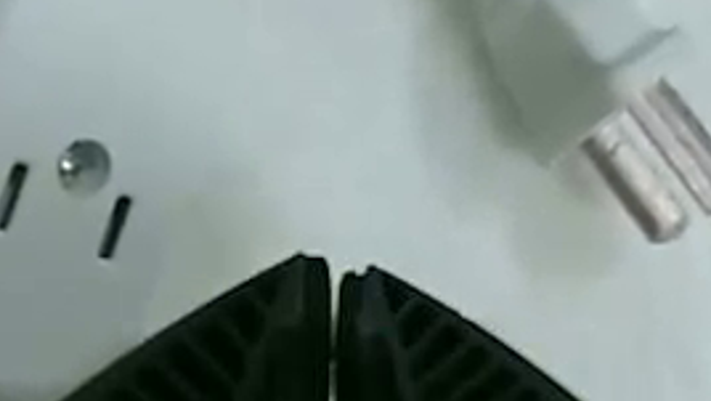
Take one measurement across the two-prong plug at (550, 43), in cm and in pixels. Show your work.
Physical size ~ 1.8 cm
Opposite edges: (496, 70), (632, 4)
Size in the image = sqrt((632 - 496)**2 + (70 - 4)**2) = 151 px
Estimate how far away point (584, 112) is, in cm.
12.6
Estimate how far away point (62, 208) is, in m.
0.12
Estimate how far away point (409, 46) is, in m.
0.14
